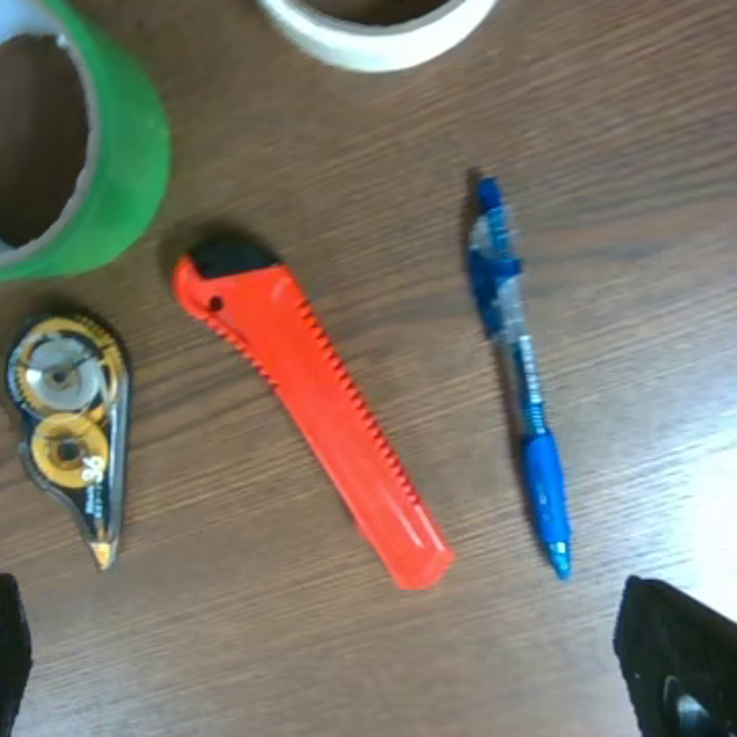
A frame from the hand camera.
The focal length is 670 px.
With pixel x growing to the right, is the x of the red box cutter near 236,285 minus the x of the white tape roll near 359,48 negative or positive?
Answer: Negative.
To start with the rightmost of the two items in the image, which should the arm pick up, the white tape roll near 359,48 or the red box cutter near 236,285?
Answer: The white tape roll.
